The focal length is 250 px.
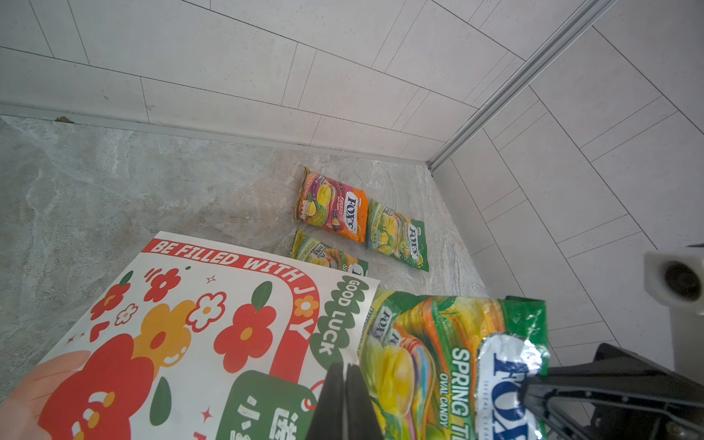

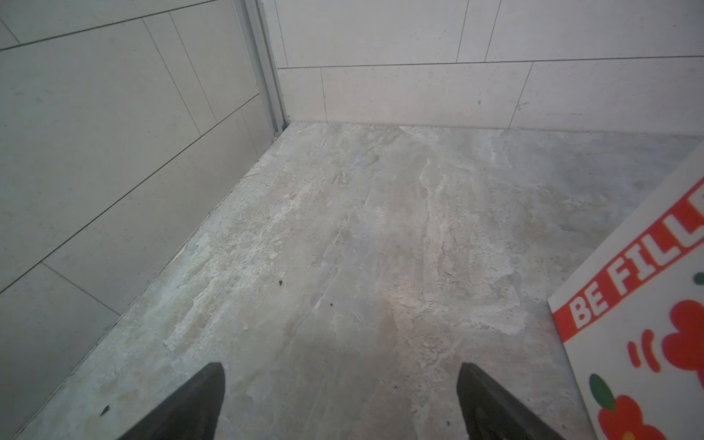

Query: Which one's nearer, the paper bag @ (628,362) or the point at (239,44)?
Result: paper bag @ (628,362)
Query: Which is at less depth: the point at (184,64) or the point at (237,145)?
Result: point at (184,64)
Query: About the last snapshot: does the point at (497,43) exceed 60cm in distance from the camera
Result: No
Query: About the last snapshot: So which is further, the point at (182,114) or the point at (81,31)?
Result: point at (182,114)
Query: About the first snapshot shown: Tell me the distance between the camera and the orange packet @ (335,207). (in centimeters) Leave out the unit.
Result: 52.6
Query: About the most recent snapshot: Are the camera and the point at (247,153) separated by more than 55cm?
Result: No
